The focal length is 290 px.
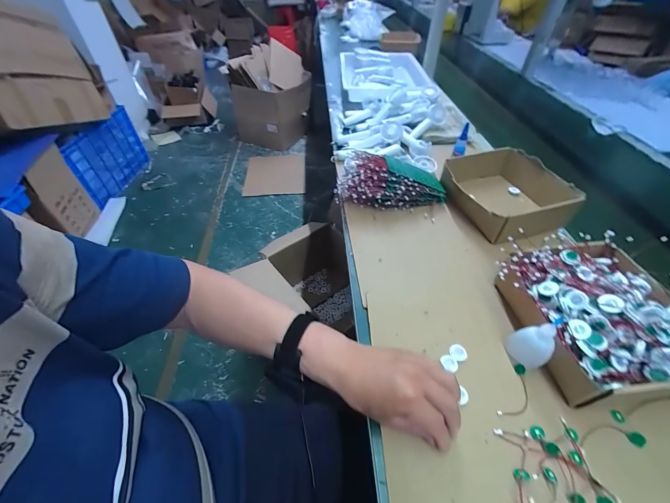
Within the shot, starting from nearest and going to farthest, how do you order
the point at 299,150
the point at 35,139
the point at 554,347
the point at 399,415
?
the point at 399,415 < the point at 554,347 < the point at 35,139 < the point at 299,150

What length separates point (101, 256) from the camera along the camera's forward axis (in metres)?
0.299

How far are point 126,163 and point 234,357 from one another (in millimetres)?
1607

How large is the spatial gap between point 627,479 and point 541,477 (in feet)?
0.320

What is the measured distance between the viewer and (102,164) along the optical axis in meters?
1.771

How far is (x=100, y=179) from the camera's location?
5.745ft

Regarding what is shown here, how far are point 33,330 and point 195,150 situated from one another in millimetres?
2331

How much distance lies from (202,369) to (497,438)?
1.069 metres

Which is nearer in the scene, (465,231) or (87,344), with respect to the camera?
(87,344)

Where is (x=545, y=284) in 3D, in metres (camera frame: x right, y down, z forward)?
(0.287, 0.045, 0.396)

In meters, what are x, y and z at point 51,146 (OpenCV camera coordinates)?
(-1.305, -0.481, 1.340)

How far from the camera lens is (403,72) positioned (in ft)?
3.962

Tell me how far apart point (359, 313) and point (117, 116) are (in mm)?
2200

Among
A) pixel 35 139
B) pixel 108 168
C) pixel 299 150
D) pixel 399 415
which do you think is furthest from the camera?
pixel 299 150

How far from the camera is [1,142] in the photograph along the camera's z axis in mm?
1206

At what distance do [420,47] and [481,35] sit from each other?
2.166 feet

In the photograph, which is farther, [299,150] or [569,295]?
[299,150]

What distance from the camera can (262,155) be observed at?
2247 mm

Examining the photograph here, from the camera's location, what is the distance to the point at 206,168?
2.056 metres

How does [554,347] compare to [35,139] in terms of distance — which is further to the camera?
[35,139]

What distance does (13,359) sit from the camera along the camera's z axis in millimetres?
214

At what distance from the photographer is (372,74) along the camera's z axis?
112.2 cm

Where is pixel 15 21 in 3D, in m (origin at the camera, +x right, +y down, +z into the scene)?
(-1.381, -0.996, 1.260)
